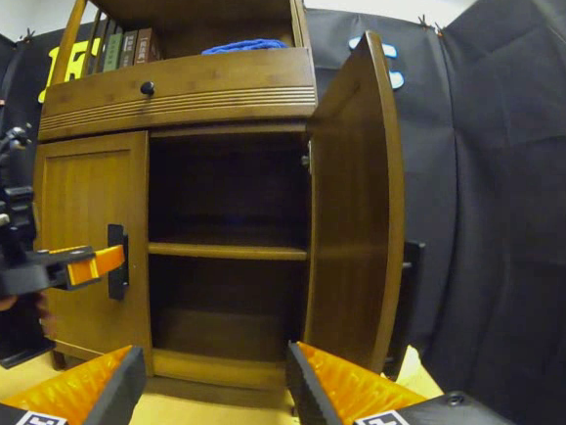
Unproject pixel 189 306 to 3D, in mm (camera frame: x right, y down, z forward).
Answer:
(-251, 302, 809)

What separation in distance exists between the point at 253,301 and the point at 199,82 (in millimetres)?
620

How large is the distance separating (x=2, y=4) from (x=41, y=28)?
1.379 feet

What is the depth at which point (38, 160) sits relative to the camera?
1.552 feet

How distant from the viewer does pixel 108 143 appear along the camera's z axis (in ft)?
1.554

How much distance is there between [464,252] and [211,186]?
0.880 metres

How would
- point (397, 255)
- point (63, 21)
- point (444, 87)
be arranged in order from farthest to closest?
point (63, 21) → point (444, 87) → point (397, 255)

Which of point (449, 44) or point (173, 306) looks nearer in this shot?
point (173, 306)

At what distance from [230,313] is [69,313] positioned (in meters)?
0.429

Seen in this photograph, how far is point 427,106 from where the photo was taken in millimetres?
1017

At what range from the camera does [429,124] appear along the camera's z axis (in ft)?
3.336

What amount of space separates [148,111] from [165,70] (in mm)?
95

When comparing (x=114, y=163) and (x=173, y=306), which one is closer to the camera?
(x=114, y=163)

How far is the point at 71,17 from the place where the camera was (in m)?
0.527

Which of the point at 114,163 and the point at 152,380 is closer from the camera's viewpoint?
the point at 114,163

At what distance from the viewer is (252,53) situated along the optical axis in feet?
1.537

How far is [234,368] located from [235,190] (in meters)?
0.465

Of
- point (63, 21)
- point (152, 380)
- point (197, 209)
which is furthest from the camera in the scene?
point (63, 21)

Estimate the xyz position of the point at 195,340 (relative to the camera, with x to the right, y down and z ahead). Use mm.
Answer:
(-184, 332, 639)

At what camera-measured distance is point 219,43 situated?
2.742 feet

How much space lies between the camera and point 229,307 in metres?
0.809

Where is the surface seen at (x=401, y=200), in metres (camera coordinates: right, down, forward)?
(0.076, -0.008, 0.189)

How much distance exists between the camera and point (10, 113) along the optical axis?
844 mm
